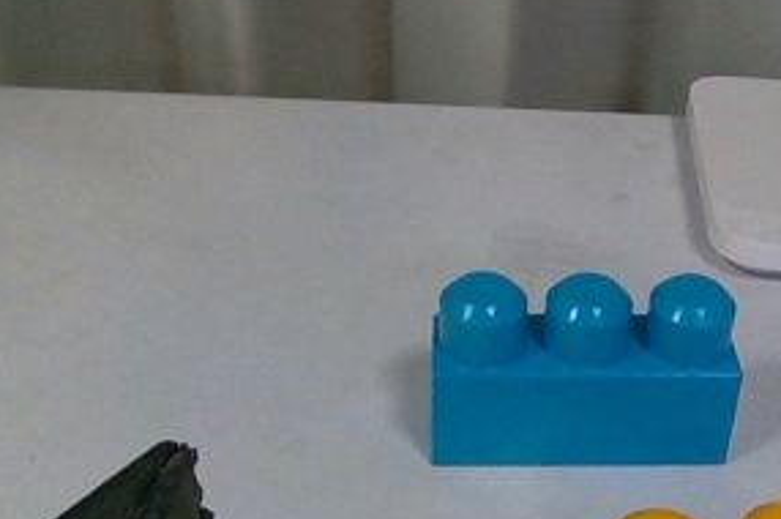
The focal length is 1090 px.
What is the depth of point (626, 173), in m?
0.530
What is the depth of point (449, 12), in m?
0.608
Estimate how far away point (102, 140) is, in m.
0.537
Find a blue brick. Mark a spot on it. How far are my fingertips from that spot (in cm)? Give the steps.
Where the fingertips would meet: pixel (650, 481), depth: about 10.2 cm
Blue brick: pixel (585, 378), depth: about 33.4 cm
Forward = object depth - fingertip depth = 33.4 - 10.2 = 23.2 cm
Right of the fingertips: about 0.4 cm
Down from the fingertips: about 1.1 cm
Distance = sqrt(forward^2 + right^2 + down^2) = sqrt(23.2^2 + 0.4^2 + 1.1^2) = 23.2 cm
